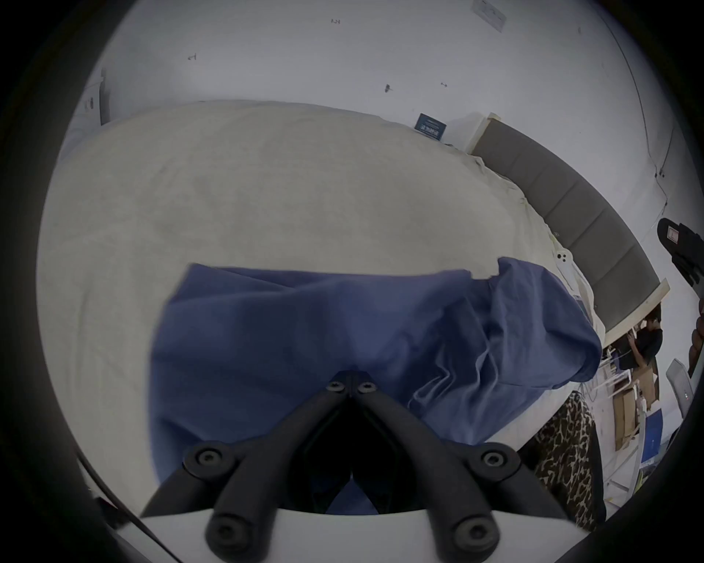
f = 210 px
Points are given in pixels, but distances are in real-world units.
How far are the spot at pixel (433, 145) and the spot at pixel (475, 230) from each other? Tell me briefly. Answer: About 59.6 cm, straight-line.
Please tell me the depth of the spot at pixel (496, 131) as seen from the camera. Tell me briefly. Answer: Roughly 71.8 cm from the viewpoint.
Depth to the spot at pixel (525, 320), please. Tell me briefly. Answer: Estimated at 15.1 cm.
